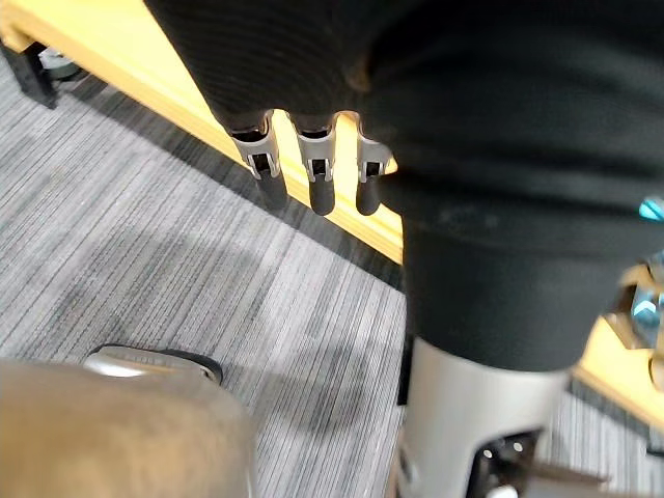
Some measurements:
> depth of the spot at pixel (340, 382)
59.1 cm.
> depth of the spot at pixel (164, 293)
51.0 cm.
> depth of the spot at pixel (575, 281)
5.2 cm.
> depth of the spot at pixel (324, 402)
56.7 cm.
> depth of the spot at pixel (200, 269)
54.3 cm.
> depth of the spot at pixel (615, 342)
67.2 cm.
